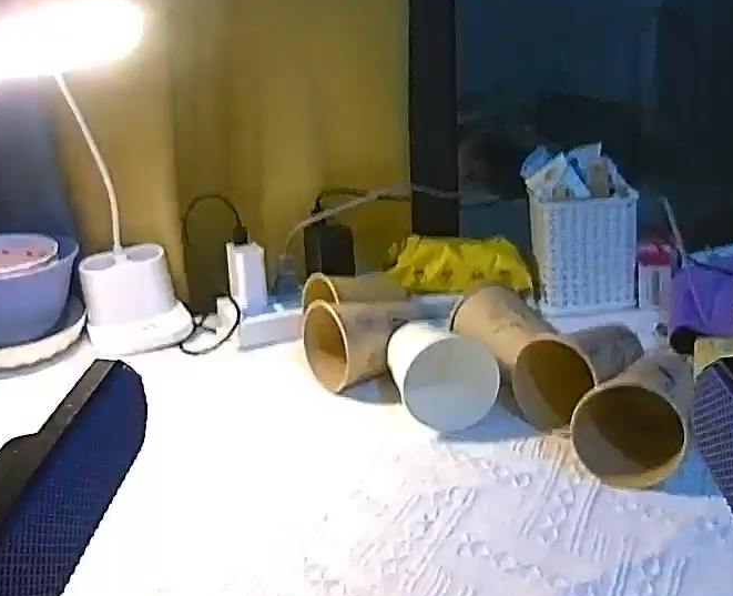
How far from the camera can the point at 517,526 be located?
1.265ft

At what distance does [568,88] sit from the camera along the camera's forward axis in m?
0.87

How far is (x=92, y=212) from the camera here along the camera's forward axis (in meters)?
0.65

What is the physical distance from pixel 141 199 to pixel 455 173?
0.34m

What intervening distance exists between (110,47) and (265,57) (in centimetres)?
16.7

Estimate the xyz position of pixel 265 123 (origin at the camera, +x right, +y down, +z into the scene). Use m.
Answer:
(-0.102, -0.171, 0.663)

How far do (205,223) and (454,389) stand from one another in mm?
343

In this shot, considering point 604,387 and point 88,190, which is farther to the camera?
point 88,190

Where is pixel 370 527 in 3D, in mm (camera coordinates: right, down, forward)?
(1, 141, 402)

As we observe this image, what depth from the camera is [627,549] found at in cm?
35.0

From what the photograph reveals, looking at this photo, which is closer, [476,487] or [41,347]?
[476,487]

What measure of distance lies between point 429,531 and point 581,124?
2.236 ft

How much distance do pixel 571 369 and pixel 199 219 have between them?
15.90 inches

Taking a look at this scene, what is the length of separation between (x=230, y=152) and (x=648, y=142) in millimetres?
609

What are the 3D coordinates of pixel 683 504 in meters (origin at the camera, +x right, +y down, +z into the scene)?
(0.189, 0.135, 0.377)

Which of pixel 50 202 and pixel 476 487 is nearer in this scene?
pixel 476 487

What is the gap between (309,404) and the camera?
545 mm

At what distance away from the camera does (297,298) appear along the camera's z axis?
677 millimetres

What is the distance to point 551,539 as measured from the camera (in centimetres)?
37.1

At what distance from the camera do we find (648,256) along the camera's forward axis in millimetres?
633

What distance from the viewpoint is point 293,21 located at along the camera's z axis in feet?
2.10
